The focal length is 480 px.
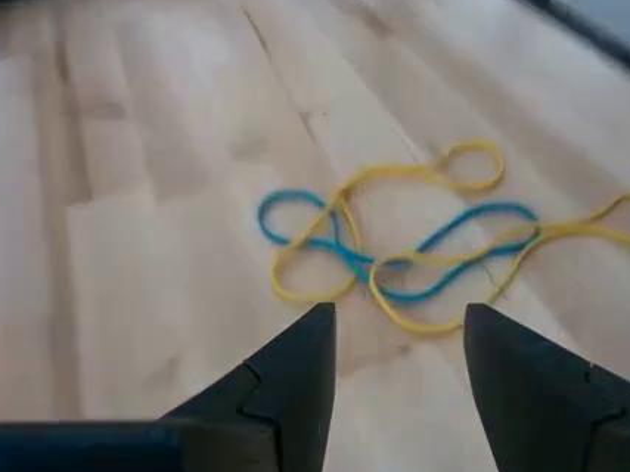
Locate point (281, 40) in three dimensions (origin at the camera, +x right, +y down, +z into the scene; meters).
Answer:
(-0.023, -0.134, 0.332)

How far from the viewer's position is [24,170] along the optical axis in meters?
0.28

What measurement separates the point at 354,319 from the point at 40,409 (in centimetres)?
12.3

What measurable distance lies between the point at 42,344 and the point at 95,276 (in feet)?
0.11

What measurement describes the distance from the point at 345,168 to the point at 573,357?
0.18 meters

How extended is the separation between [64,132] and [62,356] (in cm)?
15.3

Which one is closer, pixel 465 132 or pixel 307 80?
pixel 465 132

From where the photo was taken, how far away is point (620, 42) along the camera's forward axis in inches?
11.12

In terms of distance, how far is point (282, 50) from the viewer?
1.062 ft

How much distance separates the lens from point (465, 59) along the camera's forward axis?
0.29 m

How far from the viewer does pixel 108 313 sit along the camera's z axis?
0.690 ft

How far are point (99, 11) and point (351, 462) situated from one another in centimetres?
39.0

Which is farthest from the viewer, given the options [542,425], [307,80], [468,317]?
[307,80]

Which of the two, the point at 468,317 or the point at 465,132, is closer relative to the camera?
the point at 468,317

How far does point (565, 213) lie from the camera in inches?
8.21

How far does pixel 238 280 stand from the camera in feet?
0.69

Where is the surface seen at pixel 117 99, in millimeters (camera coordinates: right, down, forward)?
(-123, -85, 311)

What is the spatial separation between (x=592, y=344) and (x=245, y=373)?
0.15 meters

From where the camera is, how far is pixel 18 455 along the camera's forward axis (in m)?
0.04

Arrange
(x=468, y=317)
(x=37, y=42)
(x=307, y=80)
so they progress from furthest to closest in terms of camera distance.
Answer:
(x=37, y=42)
(x=307, y=80)
(x=468, y=317)

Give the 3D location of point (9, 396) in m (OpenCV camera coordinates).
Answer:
(-0.117, 0.062, 0.193)

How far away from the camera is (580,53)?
0.922 feet

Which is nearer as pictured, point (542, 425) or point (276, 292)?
point (542, 425)
